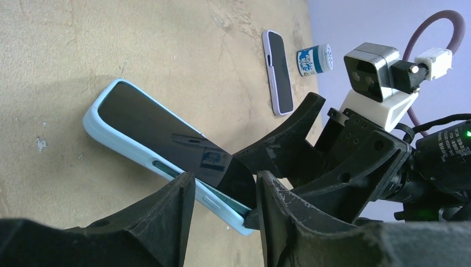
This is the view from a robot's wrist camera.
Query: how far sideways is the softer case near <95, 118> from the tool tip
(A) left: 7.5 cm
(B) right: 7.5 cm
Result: (A)
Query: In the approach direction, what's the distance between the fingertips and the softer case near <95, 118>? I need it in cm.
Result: 1.8 cm
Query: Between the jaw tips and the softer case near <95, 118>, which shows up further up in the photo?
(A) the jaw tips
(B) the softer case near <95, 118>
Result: (B)
